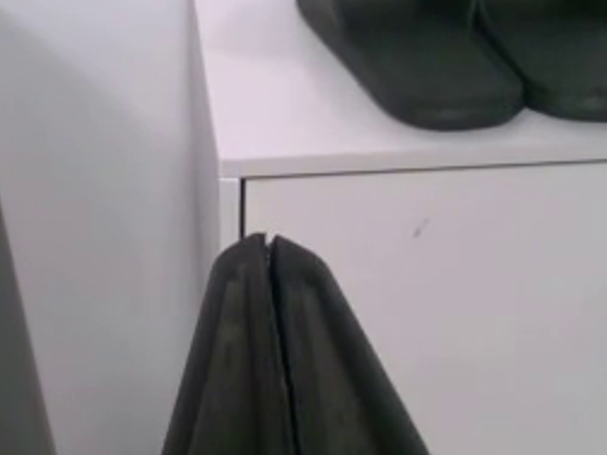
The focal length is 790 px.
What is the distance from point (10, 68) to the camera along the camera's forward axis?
51.8cm

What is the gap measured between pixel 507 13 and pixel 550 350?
0.17m

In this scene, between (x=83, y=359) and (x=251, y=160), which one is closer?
(x=251, y=160)

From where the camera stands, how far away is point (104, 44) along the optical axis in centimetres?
51.8

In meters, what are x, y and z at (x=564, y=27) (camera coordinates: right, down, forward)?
(0.119, -0.092, 0.390)

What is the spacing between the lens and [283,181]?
0.32 meters

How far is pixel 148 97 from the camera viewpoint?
548mm

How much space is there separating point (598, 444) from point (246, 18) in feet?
1.04

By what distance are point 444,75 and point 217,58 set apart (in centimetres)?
11.0

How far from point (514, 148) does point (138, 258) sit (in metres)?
0.39

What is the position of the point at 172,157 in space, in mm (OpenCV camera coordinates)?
(-98, -51, 582)

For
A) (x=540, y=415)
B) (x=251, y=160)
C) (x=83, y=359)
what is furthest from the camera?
(x=83, y=359)

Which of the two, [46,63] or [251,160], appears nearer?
[251,160]

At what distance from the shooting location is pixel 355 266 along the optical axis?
0.36 meters

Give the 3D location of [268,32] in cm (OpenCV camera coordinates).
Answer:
(-1.9, -10.0, 41.7)

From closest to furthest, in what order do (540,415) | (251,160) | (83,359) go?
(251,160) < (540,415) < (83,359)

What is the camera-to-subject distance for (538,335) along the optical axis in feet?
1.33

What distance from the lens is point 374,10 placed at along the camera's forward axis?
40.2 centimetres

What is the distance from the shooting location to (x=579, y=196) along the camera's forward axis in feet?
1.15

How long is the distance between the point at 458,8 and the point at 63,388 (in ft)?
1.74

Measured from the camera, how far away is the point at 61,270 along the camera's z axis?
2.093 ft
